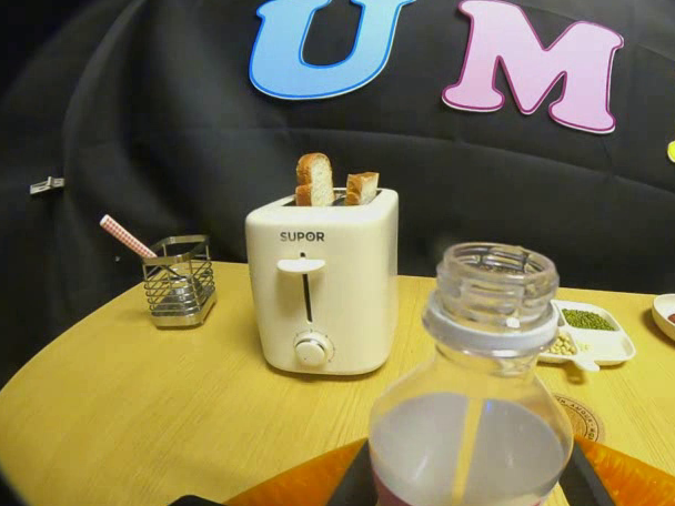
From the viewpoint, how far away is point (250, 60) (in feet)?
1.954

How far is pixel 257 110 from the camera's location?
617 mm

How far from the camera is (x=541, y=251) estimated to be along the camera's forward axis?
2.003 ft

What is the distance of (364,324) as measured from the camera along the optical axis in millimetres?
290

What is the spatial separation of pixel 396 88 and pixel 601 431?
635 millimetres

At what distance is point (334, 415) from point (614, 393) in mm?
258

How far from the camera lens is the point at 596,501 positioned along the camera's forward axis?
0.060 meters

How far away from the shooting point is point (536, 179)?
1.900 feet

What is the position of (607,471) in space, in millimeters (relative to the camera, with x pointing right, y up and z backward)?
(81, -83, -73)

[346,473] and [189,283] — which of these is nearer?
[346,473]

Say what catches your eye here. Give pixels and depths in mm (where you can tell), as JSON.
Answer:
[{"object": "small wire mesh holder", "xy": [179, 282]}, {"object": "red checked straw", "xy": [127, 238]}, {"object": "white divided dish", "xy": [594, 333], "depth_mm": 331}]

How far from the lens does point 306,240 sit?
26.8 centimetres

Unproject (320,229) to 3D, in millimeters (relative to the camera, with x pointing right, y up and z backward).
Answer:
(-13, 20, -265)

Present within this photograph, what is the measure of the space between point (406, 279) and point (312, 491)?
0.484 metres

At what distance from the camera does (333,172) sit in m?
0.629

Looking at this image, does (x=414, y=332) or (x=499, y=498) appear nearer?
(x=499, y=498)

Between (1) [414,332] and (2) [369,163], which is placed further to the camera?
(2) [369,163]

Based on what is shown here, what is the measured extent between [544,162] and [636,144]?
0.753 ft
